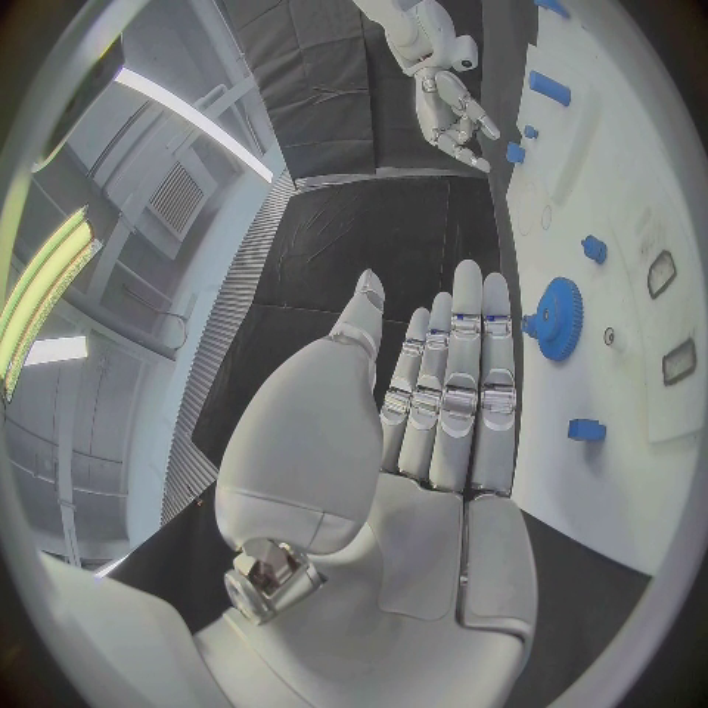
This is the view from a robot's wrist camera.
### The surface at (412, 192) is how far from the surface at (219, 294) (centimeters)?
It comes to 149.6 centimeters.

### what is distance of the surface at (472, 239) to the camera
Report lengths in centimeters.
The depth is 73.1 centimeters.

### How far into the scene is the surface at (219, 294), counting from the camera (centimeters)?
Close to 134.5 centimeters.

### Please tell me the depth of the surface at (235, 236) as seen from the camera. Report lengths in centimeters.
Its depth is about 151.2 centimeters.

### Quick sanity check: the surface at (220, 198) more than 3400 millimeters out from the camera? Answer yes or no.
No.

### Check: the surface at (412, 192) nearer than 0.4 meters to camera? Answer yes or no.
No.

